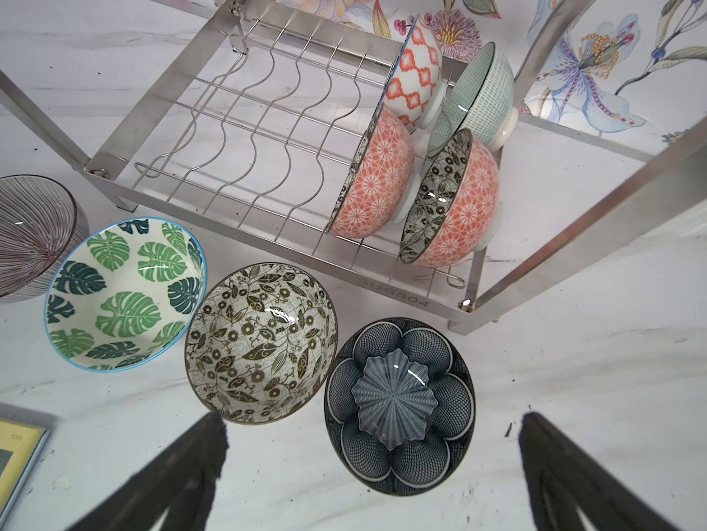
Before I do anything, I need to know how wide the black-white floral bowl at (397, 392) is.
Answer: 11.4cm
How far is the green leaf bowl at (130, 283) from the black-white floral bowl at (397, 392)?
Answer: 26.9cm
